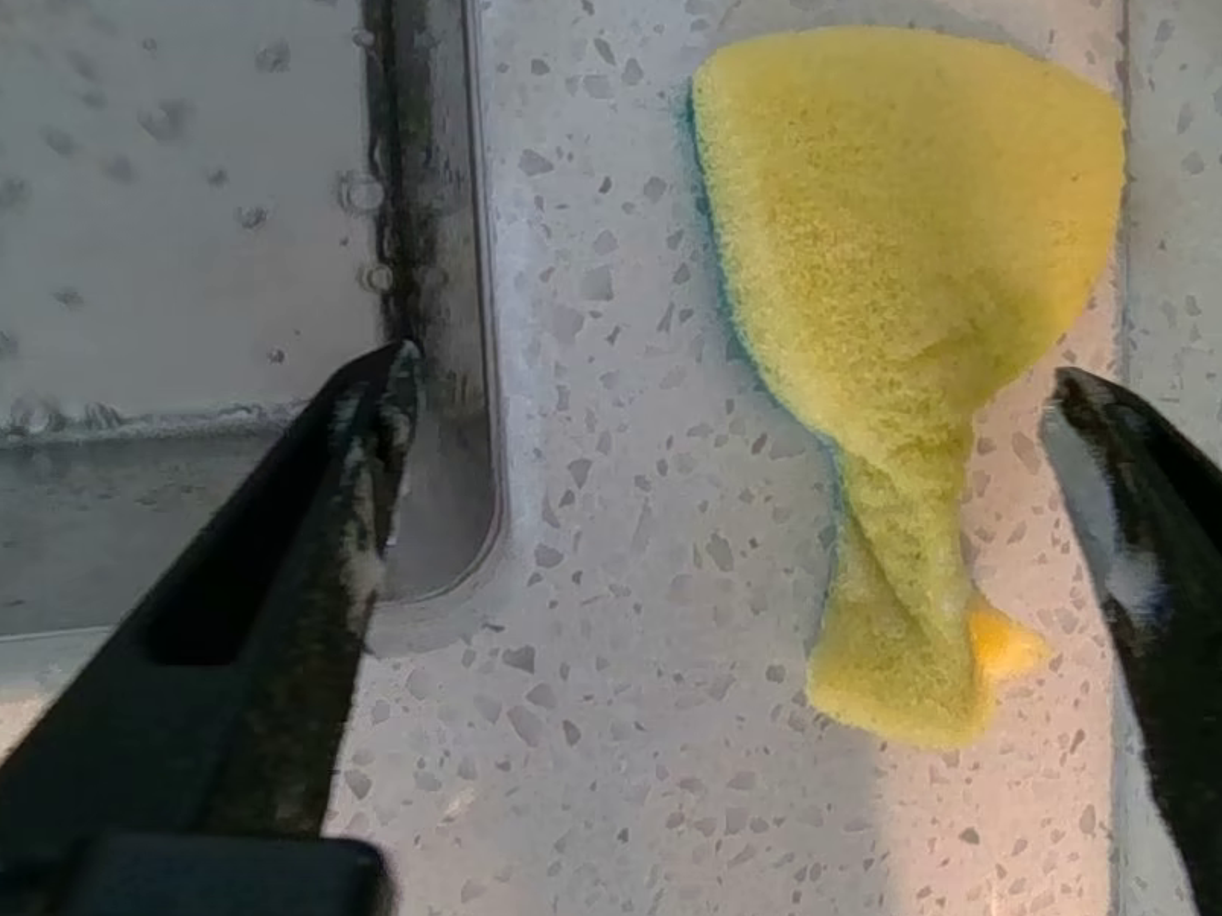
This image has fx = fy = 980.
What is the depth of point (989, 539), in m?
0.154
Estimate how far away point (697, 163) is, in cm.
14.1
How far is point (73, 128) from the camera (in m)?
0.314
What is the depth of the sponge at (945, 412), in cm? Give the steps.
Real size ≈ 10.5 cm
Edge pixels: (896, 28), (986, 721)
Apparent size = sqrt((986 - 896)^2 + (721 - 28)^2) = 699 px
Depth = focal length * real size / apparent size = 980 * 10.5 / 699 = 14.7 cm
